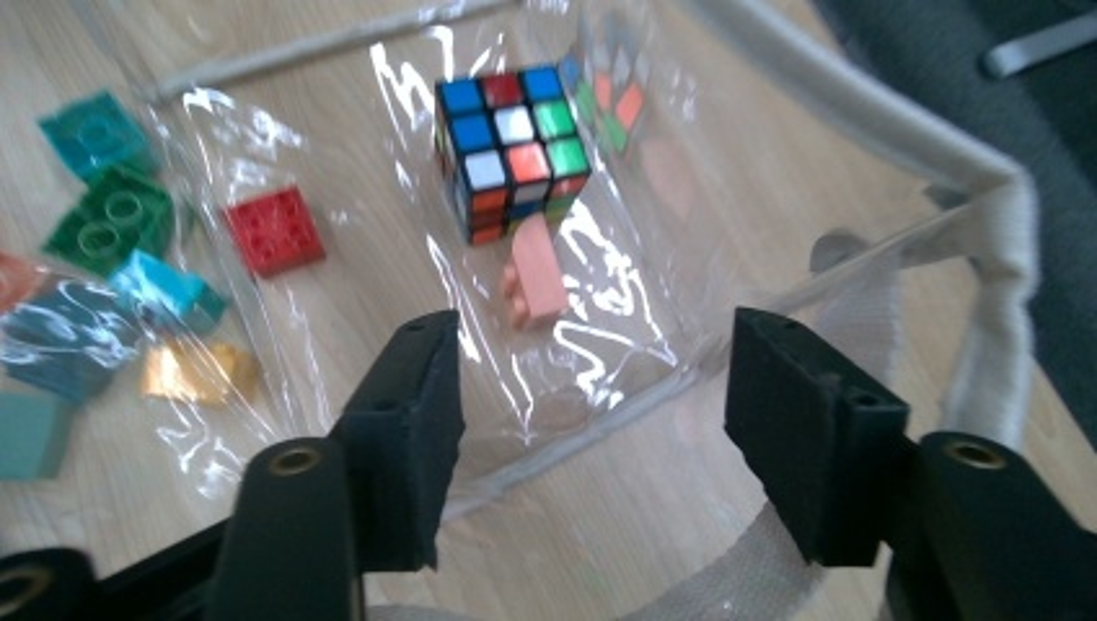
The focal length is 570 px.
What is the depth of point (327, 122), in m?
0.286
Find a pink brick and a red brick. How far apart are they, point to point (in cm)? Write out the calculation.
Pink brick: pixel (536, 275), depth ≈ 25.6 cm
Red brick: pixel (278, 231), depth ≈ 24.9 cm
Difference in the image plane ≈ 11.6 cm
Depth difference = 25.6 − 24.9 = 0.7 cm
Straight-line distance = √(difference in the image plane² + depth difference²) = √(11.6² + 0.7²) = 11.6 cm
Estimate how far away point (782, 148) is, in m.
0.341
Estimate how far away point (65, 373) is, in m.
0.226
